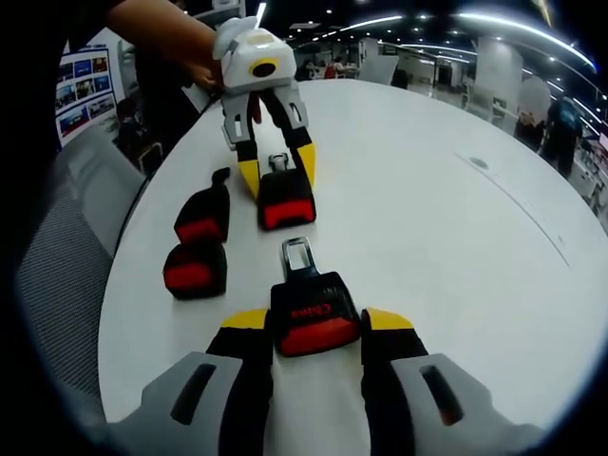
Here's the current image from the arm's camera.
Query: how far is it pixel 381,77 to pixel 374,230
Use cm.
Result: 165cm
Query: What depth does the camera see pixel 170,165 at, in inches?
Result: 14in
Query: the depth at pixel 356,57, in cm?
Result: 451cm
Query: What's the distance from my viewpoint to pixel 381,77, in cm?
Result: 121cm
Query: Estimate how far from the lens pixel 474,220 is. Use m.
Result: 0.17m
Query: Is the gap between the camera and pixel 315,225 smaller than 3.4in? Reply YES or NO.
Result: NO
